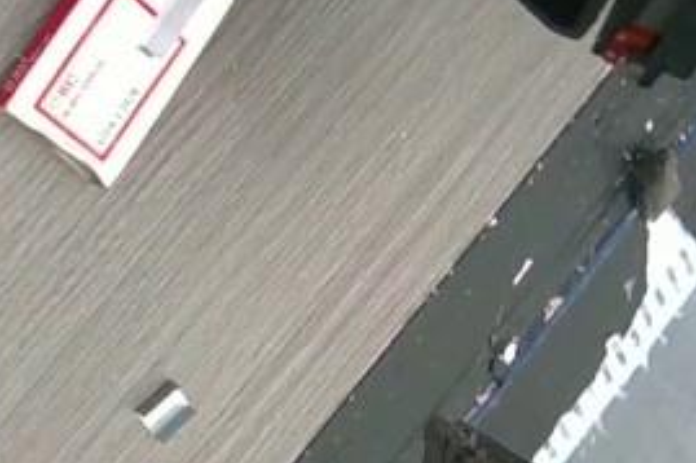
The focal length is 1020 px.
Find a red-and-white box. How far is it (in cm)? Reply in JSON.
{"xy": [115, 47], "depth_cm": 28.1}
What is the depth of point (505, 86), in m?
0.380
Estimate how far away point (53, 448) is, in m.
0.317
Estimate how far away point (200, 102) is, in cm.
31.3
